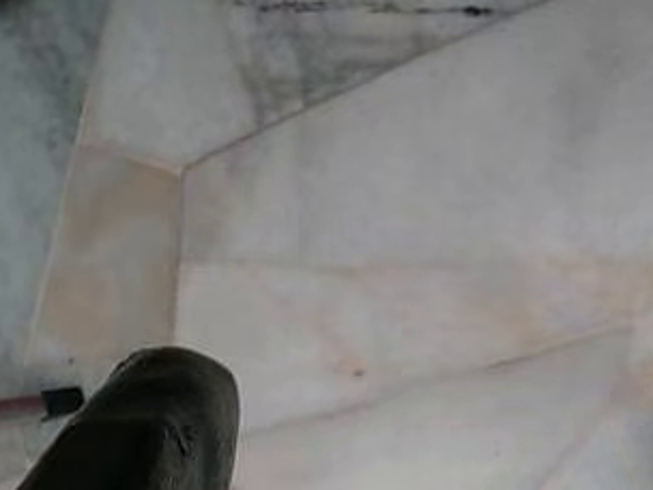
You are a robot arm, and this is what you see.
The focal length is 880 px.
How much more depth does the surface at (140,11) have than the marble floor at (426,237) (centimeters)? Reply in plain English.
The surface at (140,11) is more remote from the camera than the marble floor at (426,237) by 13.1cm.
At what distance from the camera does the surface at (561,13) appear (centimeters)? Reply in plain English.
From the lens, the surface at (561,13) is about 66.6cm away.
Looking at this photo, what's the depth of the surface at (516,460) (centimeters)? Reply in plain English.
The surface at (516,460) sits 62.5cm from the camera.
how far away is the surface at (260,80) from the camera in this shot
Answer in centimeters. Reply in plain English.
The surface at (260,80) is at a depth of 75.2cm.
Estimate the distance between the camera and the surface at (572,452). Answer in centimeters. Reply in plain English.
Measured from the camera, the surface at (572,452) is 61.1cm away.
